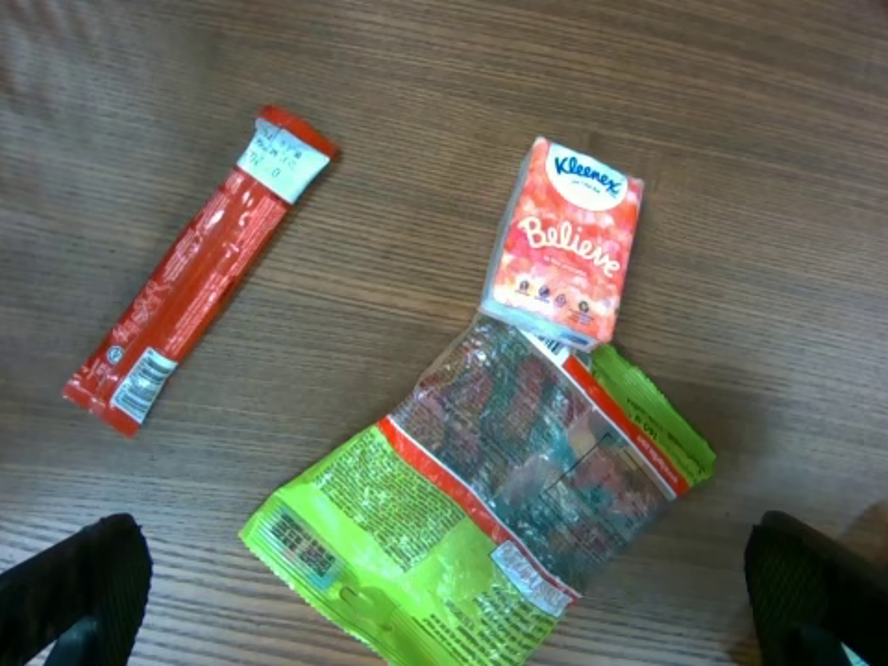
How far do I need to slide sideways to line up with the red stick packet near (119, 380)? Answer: 139 millimetres left.
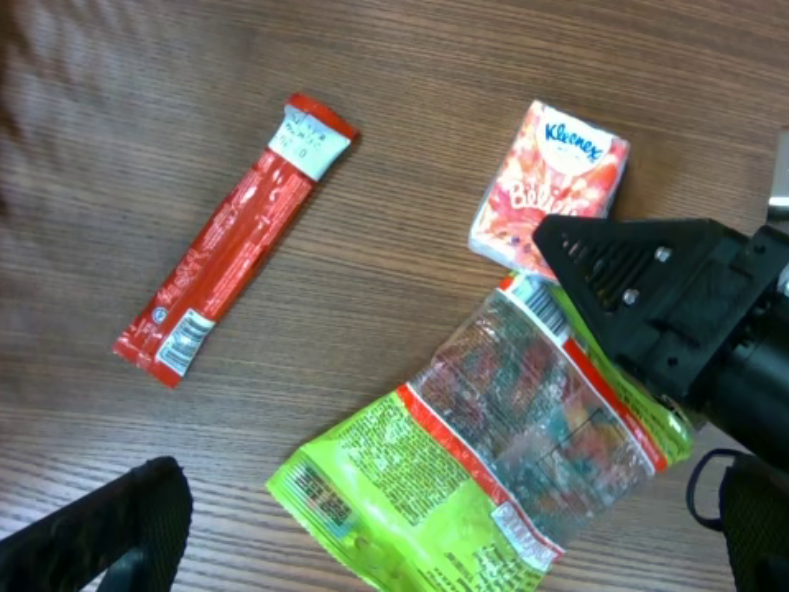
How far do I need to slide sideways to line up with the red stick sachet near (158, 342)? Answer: 142 millimetres left.
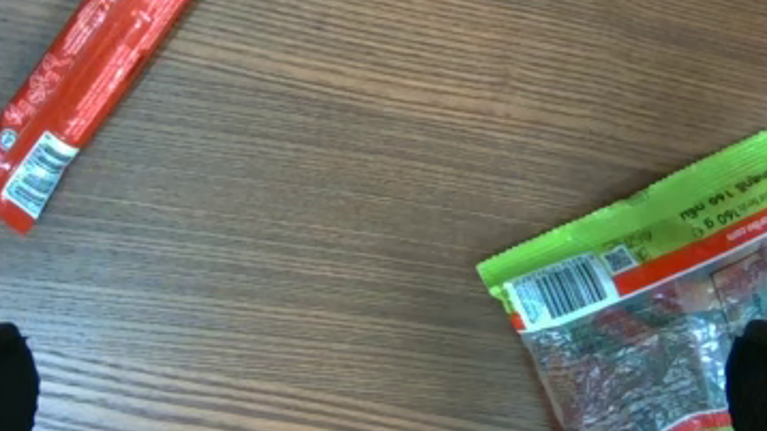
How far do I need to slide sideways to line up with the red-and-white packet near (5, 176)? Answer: 139 millimetres left.
